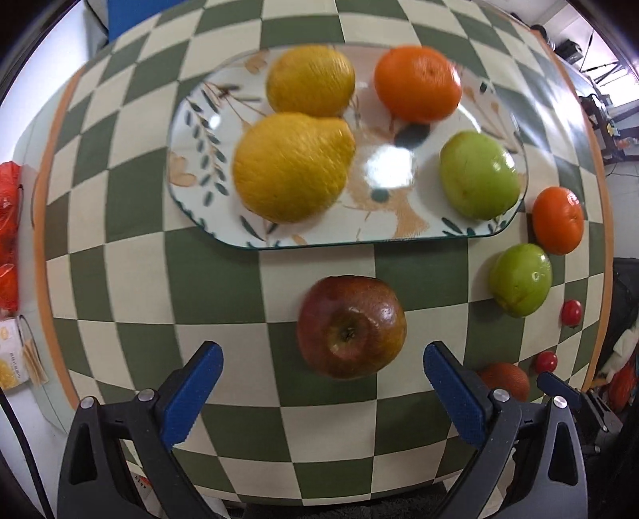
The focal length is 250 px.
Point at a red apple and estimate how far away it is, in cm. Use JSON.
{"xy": [351, 321], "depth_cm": 11.5}
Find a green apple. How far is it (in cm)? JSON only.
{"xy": [478, 173], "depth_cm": 11.0}
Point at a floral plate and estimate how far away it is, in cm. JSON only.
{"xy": [393, 197], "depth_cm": 15.3}
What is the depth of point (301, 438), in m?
0.18
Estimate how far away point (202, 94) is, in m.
0.13
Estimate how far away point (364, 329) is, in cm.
11.4
